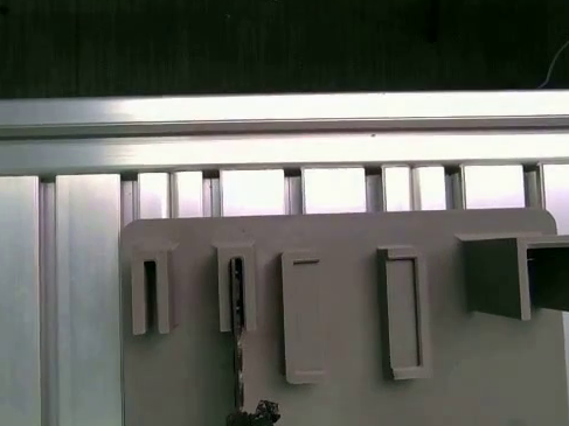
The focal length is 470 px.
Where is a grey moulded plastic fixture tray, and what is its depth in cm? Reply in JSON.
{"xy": [388, 360], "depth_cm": 20.6}
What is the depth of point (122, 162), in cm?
22.3
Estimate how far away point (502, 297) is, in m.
0.189
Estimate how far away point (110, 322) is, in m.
0.218
